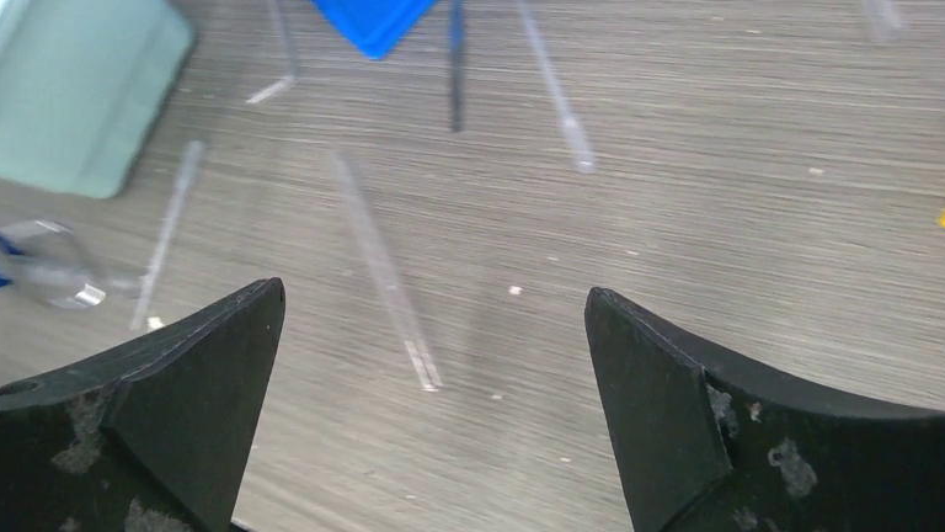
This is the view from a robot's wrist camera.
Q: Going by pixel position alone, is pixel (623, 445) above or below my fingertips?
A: In the image, pixel (623, 445) is below the fingertips.
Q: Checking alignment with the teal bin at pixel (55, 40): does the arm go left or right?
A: That's left.
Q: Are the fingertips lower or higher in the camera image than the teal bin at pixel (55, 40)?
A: The fingertips are lower in the camera image.
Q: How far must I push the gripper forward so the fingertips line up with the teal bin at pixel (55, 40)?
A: About 24.3 cm along the axis.
